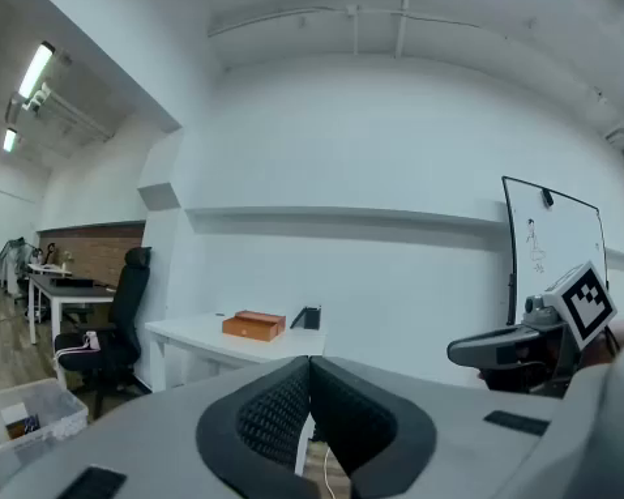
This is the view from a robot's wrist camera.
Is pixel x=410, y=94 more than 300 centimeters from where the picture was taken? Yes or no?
no
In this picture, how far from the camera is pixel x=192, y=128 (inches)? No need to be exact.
About 58 inches from the camera.
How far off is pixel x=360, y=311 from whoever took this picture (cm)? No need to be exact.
It's about 128 centimeters away.
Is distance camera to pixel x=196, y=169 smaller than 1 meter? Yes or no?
no
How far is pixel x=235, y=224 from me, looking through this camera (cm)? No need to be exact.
The depth is 156 centimeters.
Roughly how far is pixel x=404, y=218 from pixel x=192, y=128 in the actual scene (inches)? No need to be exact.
It comes to 77 inches.
